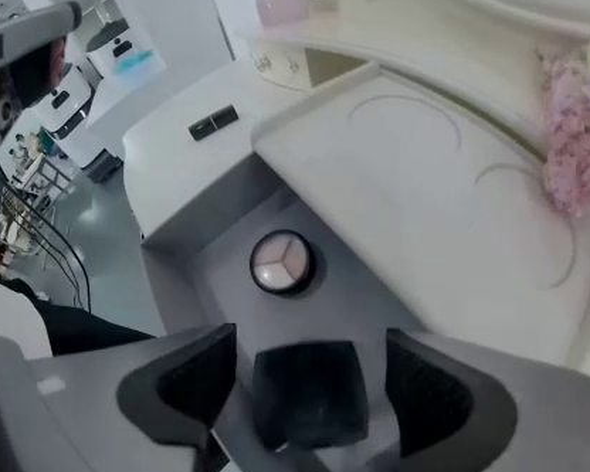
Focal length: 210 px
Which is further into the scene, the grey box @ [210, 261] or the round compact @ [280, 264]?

The grey box lies farther out.

